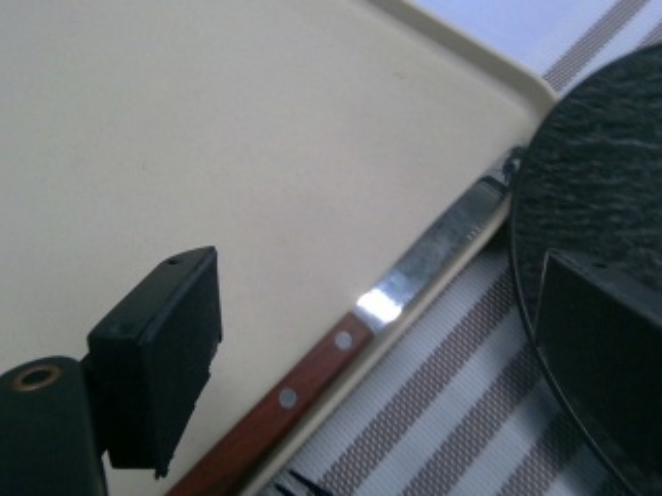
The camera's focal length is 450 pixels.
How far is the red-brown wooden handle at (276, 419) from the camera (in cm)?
16.1
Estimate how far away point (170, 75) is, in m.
0.227
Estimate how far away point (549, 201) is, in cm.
16.6
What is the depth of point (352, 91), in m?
0.215
